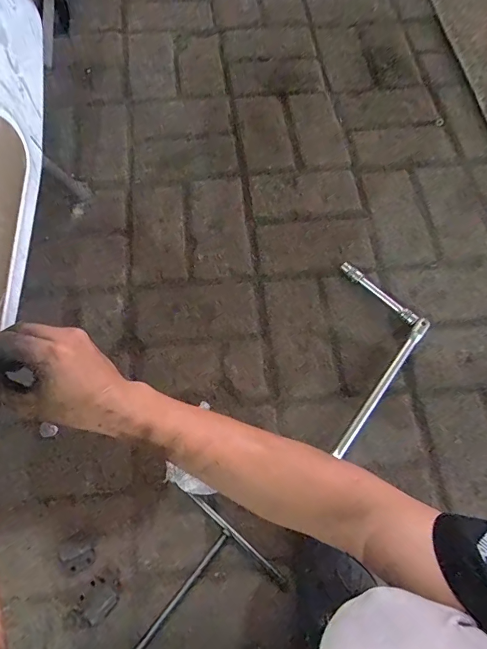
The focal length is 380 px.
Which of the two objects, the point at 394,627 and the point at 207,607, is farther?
the point at 207,607

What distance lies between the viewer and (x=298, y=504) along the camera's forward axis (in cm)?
31.6

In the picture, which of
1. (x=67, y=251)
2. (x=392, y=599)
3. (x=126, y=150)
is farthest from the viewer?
(x=126, y=150)

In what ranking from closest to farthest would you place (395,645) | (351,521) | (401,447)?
(395,645), (351,521), (401,447)

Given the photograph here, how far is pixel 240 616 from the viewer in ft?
1.61

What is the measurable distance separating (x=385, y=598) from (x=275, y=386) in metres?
0.39

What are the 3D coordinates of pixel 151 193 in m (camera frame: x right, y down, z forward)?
(-0.174, -0.248, 0.724)

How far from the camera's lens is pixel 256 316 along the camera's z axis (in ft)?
2.10

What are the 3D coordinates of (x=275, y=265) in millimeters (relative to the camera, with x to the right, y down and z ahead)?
(56, -103, 668)

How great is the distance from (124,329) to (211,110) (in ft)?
1.60

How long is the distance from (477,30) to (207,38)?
677mm

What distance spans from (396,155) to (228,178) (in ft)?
1.16

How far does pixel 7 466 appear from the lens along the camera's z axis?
21.55 inches

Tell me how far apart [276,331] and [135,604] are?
1.383 ft

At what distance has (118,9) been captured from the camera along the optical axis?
916 mm

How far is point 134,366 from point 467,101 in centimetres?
89.0

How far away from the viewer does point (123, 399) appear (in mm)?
316

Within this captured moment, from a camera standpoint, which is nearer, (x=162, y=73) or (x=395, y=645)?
(x=395, y=645)

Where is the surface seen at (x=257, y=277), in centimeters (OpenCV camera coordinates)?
(2.4, -8.0, 65.7)

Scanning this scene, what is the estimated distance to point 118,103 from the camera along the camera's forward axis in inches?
31.20

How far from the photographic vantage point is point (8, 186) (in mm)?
350

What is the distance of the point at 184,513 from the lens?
1.727 ft

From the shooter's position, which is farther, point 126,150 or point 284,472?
point 126,150
